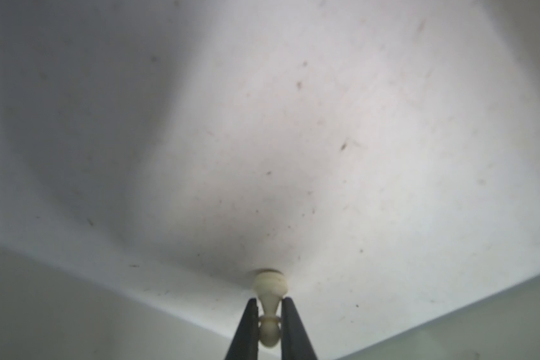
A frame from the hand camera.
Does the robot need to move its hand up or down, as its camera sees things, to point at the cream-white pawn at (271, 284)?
up
